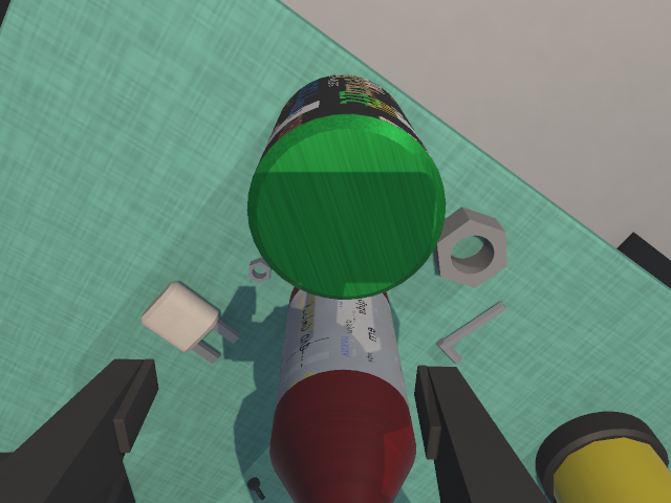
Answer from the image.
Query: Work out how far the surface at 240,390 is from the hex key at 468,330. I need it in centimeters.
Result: Around 16.2 cm.
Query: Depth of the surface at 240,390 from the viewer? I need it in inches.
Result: That's 14.4 in.
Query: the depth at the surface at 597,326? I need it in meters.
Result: Its depth is about 0.345 m.
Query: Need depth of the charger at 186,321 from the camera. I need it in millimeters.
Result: Roughly 320 mm from the viewpoint.
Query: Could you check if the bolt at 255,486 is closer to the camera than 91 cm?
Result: Yes
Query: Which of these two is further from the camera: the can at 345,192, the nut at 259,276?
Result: The nut is farther.
